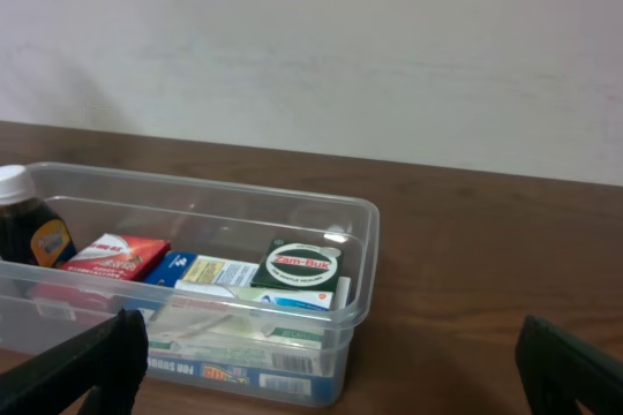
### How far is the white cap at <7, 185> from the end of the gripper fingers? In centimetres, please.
31.8 cm, roughly.

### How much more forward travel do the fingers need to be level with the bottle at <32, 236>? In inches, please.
7.6 in in the pointing direction.

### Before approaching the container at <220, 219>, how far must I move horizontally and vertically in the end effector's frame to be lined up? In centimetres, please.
It's 10.3 cm to the left and 8.3 cm down.

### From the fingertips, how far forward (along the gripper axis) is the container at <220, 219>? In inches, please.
Close to 9.2 in.

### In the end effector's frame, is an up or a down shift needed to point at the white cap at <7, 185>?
It's down.

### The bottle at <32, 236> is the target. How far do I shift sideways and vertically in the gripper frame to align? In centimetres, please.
In the gripper frame, pointing the fingers straight at the bottle at <32, 236> calls for a shift of 24.6 cm to the left and 7.8 cm down.

